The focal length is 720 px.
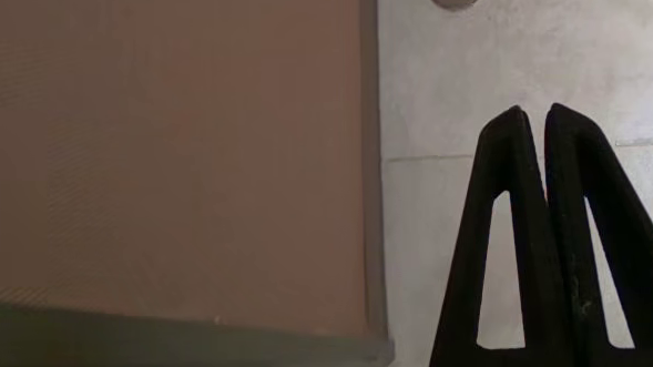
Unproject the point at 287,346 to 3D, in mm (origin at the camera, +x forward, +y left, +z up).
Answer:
(384, 19, -83)

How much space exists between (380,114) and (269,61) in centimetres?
29.6

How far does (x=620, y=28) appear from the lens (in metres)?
0.672

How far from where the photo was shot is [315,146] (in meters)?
0.502

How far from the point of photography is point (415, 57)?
71.7 centimetres

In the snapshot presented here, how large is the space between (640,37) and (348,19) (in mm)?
289

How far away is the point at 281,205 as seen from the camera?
1.421ft

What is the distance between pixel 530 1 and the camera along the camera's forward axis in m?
0.701

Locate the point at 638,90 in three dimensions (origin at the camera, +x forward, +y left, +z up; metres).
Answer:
(0.652, -0.296, 0.090)

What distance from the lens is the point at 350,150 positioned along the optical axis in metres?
0.596

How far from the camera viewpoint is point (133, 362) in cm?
26.8

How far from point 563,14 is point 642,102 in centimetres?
11.9

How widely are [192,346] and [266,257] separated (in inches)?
4.29

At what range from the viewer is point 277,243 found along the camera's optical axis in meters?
0.425

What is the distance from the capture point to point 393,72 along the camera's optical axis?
71.9cm

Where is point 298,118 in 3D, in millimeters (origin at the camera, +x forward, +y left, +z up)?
(475, 17, 42)
